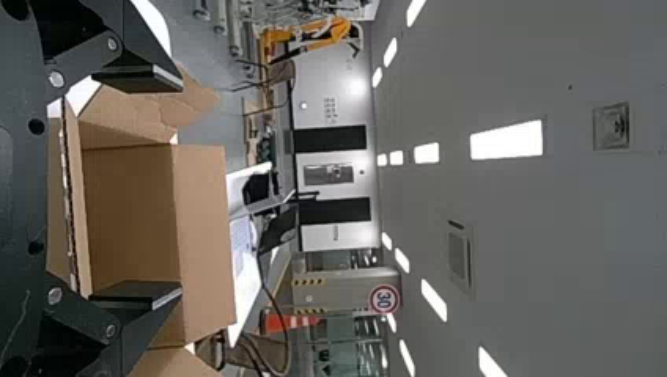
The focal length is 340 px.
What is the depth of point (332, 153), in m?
10.45
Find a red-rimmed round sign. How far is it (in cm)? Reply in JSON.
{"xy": [386, 296], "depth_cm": 525.4}
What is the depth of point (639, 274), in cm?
183.7
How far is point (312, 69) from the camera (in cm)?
1008.2
